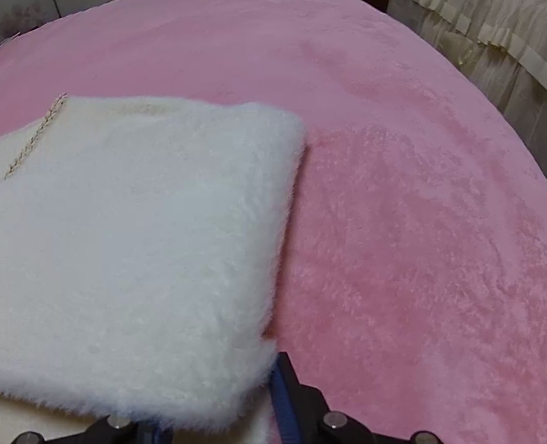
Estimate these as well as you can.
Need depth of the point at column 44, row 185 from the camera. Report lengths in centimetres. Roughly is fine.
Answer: 19 cm
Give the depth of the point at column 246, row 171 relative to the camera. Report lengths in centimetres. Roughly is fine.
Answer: 17 cm
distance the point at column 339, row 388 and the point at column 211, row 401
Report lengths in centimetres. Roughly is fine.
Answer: 6 cm
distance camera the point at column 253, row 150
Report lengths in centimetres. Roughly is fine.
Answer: 18 cm
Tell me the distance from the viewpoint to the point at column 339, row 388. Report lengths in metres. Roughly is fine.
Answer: 0.12 m
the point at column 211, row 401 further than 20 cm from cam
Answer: no
